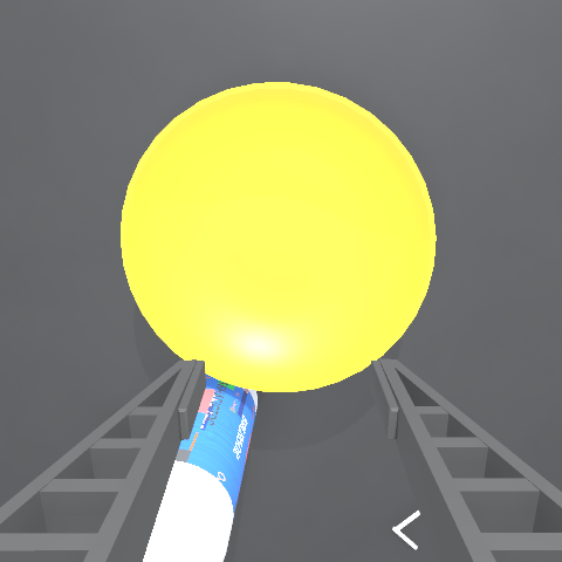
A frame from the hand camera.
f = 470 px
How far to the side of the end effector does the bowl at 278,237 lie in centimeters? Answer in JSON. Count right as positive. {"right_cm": -0.6}
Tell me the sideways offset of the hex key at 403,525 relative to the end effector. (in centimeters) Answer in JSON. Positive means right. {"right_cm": 9.7}
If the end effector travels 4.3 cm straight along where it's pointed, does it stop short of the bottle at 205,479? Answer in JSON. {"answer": true}
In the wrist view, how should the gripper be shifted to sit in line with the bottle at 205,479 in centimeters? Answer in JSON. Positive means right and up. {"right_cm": -4.2, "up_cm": -11.4}
